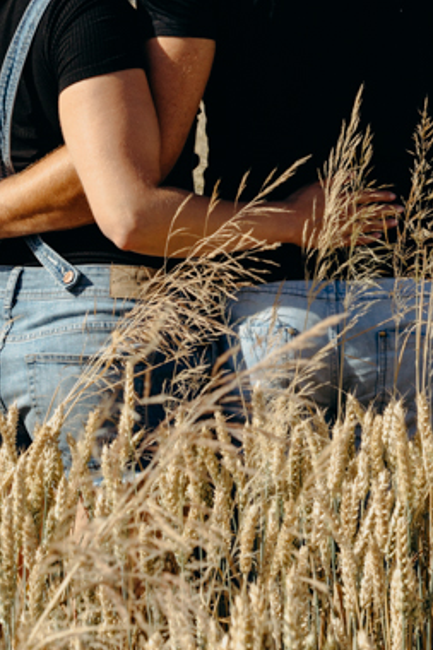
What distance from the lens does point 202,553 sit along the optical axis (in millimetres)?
1994

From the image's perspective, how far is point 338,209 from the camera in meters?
2.06

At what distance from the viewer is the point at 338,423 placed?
2.09 meters

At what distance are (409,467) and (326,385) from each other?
52cm

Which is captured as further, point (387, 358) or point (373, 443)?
point (387, 358)

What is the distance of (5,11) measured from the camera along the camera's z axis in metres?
2.00

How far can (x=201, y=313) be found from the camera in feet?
6.89

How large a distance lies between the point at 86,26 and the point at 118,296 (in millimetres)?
502

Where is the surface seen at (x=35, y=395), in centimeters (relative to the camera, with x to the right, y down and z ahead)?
(-34, 13, 208)

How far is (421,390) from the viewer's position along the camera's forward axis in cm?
221

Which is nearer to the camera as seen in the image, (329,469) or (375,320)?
(329,469)

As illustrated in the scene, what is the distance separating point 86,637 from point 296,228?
989 mm

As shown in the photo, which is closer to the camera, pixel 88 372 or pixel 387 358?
pixel 88 372

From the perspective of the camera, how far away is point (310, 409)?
2219 millimetres

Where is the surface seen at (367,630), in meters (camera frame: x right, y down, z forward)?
(0.20, 0.41, 1.58)

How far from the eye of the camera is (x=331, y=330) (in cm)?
213

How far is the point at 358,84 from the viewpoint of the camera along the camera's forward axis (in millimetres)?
2212

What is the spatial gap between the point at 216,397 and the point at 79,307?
80cm

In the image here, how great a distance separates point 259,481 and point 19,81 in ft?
2.75

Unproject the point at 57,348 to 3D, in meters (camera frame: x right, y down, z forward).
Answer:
(-0.29, 0.04, 2.04)

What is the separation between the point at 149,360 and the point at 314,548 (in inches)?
18.9
